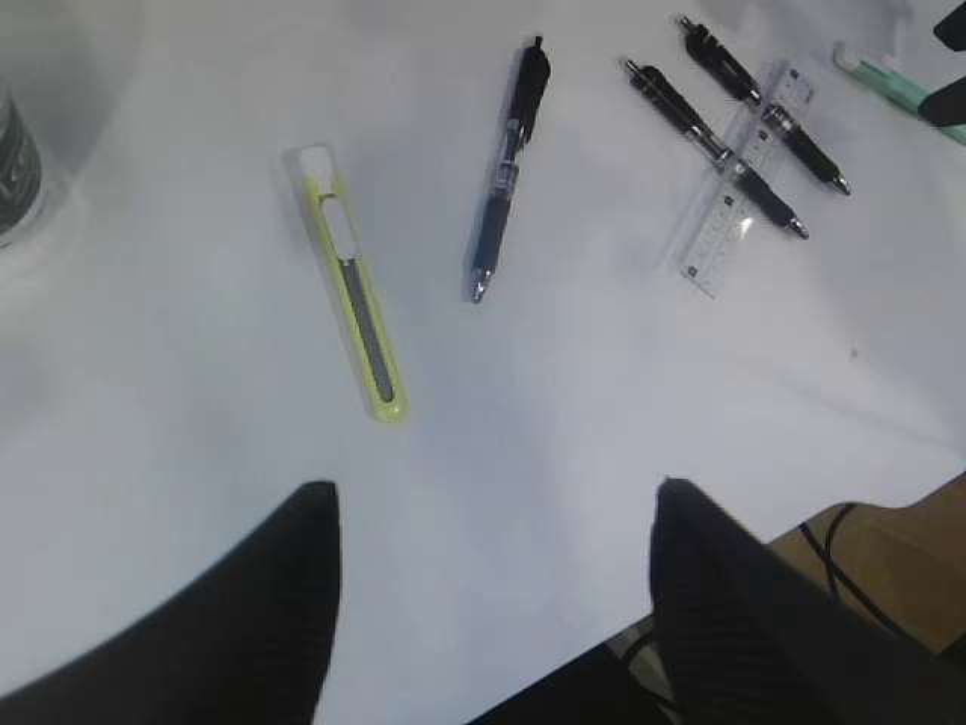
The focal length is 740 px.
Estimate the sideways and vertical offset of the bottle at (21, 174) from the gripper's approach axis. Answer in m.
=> It's 0.160 metres to the left and 0.033 metres up in the gripper's frame.
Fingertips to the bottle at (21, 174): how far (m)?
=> About 0.224 metres straight-line.
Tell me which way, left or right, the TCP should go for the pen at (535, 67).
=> Right, judging by the image.
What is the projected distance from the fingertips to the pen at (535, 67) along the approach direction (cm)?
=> That'd be 30.7 centimetres.
